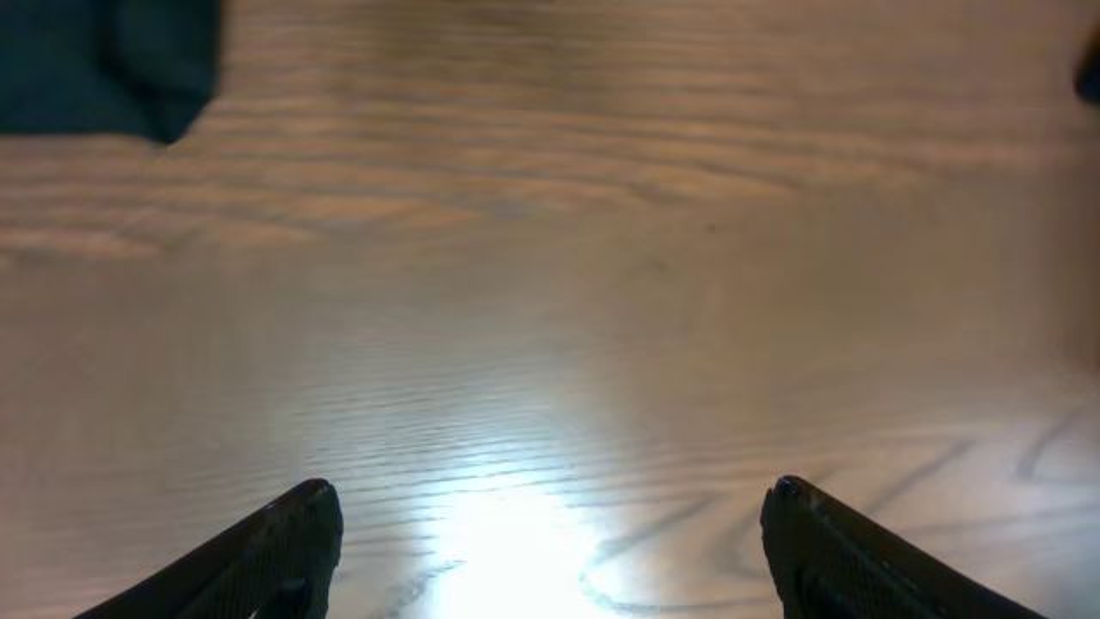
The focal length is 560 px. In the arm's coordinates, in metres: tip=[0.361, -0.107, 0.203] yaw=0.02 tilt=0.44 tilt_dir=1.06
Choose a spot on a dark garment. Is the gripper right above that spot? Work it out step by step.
Dark garment: pixel (109, 61)
Spot straight below the gripper: (460, 339)
Error right in the image ≈ -0.144 m
Error up in the image ≈ 0.121 m
Image right, in the arm's axes = (cos(yaw), sin(yaw)) = (cos(0.02), sin(0.02)) = (1.000, 0.020)
Image up, in the arm's axes = (-sin(yaw), cos(yaw)) = (-0.020, 1.000)
Move = error right × image right + error up × image up = -0.144 × (1.000, 0.020) + 0.121 × (-0.020, 1.000) = (-0.146, 0.118) m
Goal = tip + move = (0.361, -0.107) + (-0.146, 0.118) = (0.215, 0.011) m
Length of the move = √((-0.146)² + 0.118²) = 0.188 m
Lined up (within 0.02 m)? 0.188 ≥ 0.02, so no
